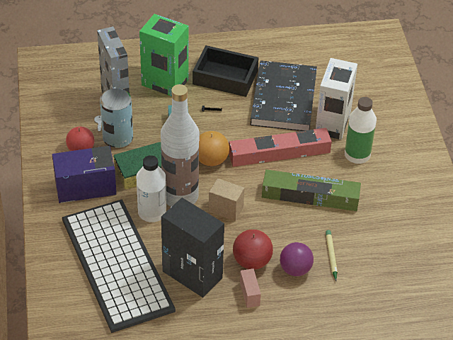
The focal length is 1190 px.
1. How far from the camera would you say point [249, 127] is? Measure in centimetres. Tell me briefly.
I'd estimate 262 centimeters.
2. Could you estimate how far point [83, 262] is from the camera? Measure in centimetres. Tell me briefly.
It's about 234 centimeters away.
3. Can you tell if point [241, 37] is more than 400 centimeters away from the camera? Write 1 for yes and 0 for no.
0
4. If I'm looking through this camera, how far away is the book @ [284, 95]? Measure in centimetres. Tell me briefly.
About 266 centimeters from the camera.
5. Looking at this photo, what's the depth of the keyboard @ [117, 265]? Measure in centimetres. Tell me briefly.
It's 233 centimeters away.
